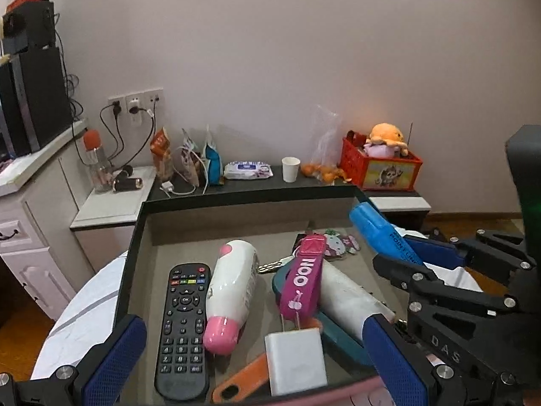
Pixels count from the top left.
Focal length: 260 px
From the viewpoint of this photo, the black remote is 0.22 meters away.
The real width of the pink-capped bottle is roughly 0.04 meters.
Comparing the pink-capped bottle and the white charger, the more distant object is the pink-capped bottle.
The distance between the camera and the open box comes out to 0.31 meters.
